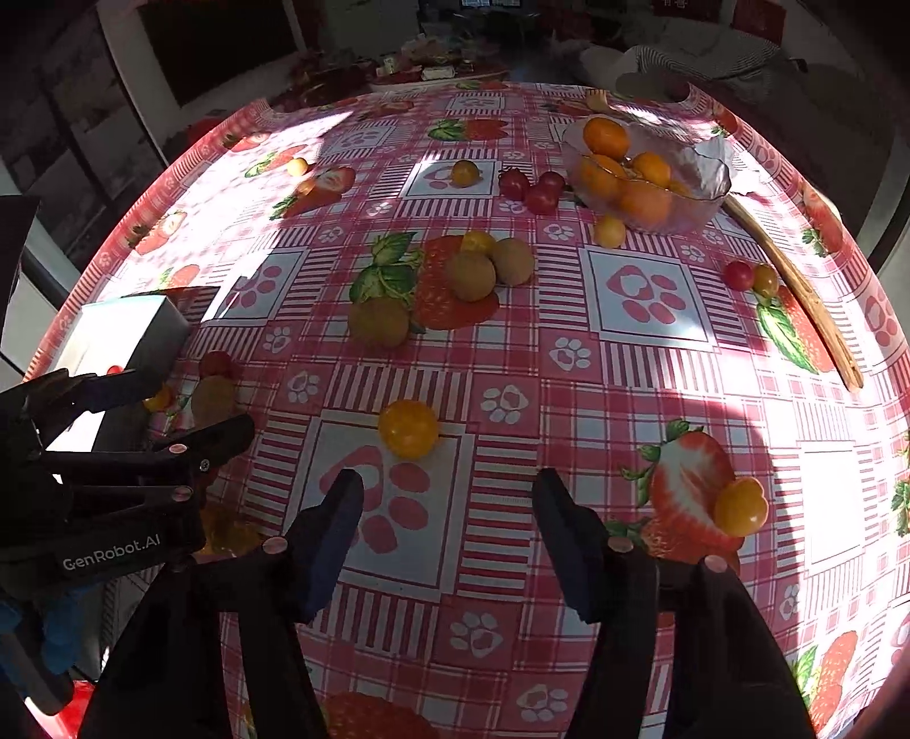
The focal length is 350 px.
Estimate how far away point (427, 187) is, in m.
0.236
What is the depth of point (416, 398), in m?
0.152
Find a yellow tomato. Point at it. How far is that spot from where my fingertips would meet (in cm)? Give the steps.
Where the fingertips would meet: at (448, 484), depth: about 12.9 cm
Yellow tomato: at (408, 427), depth: about 12.7 cm
Ahead = object depth - fingertip depth = 12.7 - 12.9 = -0.2 cm
Right of the fingertips: about -1.5 cm
Down from the fingertips: about -2.2 cm
Total distance = sqrt(ahead^2 + right^2 + down^2) = sqrt((-0.2)^2 + (-1.5)^2 + (-2.2)^2) = 2.7 cm
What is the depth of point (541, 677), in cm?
9.1
